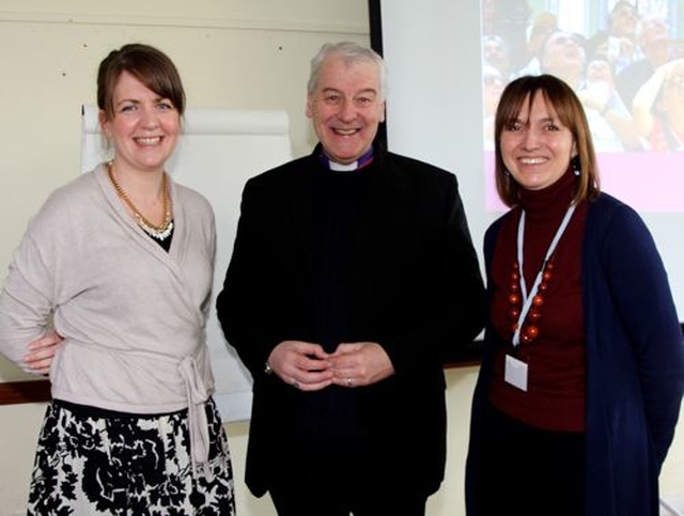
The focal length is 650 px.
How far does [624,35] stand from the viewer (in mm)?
2230

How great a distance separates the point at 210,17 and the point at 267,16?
20cm

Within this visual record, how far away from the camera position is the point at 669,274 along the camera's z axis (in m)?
2.31

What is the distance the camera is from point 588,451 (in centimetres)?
129

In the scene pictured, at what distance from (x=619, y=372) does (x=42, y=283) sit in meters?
1.18

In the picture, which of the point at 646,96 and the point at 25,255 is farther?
the point at 646,96

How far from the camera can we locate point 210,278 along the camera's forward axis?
58.9 inches

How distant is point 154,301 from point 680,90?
6.42 feet

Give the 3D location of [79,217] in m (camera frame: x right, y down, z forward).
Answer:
(-0.53, -0.08, 1.31)

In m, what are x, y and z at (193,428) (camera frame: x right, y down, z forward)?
(-0.32, 0.37, 1.40)

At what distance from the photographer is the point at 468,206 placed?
2.19m

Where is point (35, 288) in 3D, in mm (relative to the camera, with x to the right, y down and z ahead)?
(-630, 64, 1332)

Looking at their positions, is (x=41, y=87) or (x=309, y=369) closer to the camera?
(x=309, y=369)

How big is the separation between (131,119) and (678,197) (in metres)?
1.88

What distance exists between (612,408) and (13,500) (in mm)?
2007

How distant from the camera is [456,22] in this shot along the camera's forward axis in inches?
81.5

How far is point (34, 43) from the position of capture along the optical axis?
2111 millimetres

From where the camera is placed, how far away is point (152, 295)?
1.35 meters

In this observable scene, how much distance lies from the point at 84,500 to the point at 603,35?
6.86ft

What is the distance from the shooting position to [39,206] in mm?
2154

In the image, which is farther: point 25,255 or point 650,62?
point 650,62
